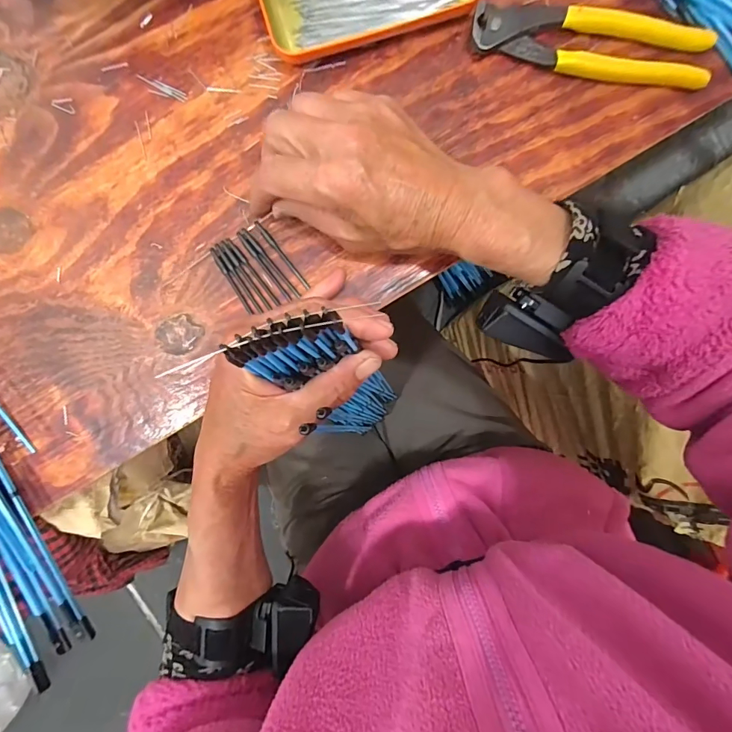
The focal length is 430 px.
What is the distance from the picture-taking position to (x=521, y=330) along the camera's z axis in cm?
29.2

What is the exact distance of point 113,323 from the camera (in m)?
0.302

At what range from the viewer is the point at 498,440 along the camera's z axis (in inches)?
19.49

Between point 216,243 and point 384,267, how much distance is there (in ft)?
0.391

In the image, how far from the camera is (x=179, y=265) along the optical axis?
0.993 ft

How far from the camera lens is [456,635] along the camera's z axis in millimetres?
227

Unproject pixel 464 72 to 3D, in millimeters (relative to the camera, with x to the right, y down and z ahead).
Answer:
(70, -207, 305)

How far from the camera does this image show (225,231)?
0.989 ft

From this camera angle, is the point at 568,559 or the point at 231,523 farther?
the point at 231,523

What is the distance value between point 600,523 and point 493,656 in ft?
0.846

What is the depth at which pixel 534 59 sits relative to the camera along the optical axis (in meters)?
0.301

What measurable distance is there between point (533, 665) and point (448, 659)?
4.2 cm

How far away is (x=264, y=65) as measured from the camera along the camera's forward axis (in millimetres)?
300

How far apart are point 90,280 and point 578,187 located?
356 millimetres

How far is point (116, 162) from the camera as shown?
29.9 cm

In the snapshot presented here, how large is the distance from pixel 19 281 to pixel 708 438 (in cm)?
45.4

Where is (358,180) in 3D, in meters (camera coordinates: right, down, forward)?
(-0.004, -0.102, 0.236)

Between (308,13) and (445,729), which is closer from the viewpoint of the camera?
(445,729)

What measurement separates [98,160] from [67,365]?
146mm

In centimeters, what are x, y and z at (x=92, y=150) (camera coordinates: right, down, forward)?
(-19.1, -15.0, 29.8)

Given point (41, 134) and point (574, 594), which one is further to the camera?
point (41, 134)

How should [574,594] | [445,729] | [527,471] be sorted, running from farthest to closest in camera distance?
[527,471] → [574,594] → [445,729]

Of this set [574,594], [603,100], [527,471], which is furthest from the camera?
[527,471]
